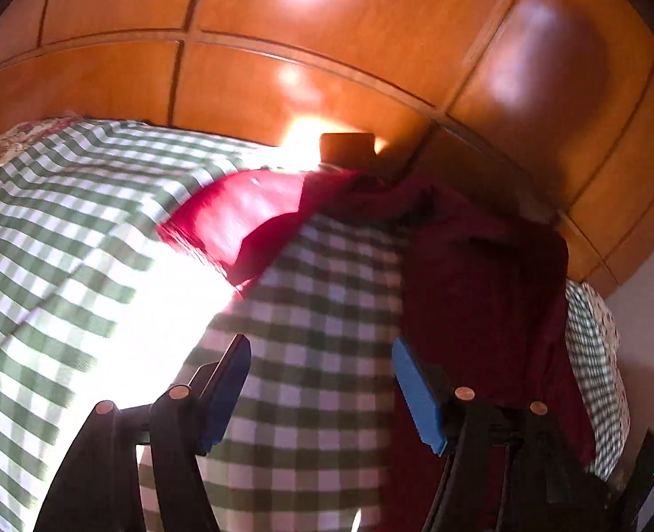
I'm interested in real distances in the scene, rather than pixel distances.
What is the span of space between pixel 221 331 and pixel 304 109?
1.030ft

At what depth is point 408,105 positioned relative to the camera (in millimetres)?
330

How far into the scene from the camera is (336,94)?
12.77 inches

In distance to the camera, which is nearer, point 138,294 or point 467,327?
point 138,294

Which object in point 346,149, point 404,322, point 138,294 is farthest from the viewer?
point 346,149

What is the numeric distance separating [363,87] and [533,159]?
0.328m

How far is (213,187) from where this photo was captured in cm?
23.7

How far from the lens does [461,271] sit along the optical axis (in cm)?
29.5

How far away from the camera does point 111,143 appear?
0.858ft

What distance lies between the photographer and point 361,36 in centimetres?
25.7

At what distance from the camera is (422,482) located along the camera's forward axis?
14.5cm

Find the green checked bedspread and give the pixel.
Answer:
(53, 241)

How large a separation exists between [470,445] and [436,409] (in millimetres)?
17

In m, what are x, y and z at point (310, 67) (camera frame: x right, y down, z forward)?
(-0.020, -0.262, 0.294)

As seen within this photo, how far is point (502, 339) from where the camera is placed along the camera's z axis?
0.256m

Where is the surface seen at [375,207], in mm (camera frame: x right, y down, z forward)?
(57, -69, 312)

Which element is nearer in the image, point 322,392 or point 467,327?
point 322,392

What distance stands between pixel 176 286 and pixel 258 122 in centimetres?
28.1
